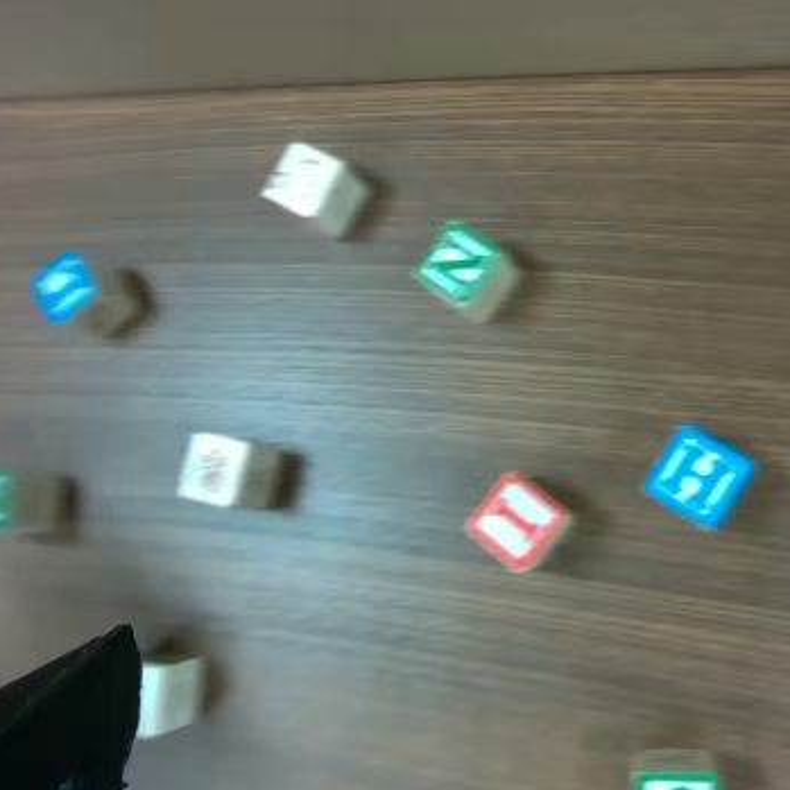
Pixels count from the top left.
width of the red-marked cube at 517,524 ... 33 millimeters
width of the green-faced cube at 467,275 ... 39 millimeters
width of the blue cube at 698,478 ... 33 millimeters
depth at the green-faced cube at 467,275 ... 318 millimeters
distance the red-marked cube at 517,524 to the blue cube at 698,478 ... 73 millimeters
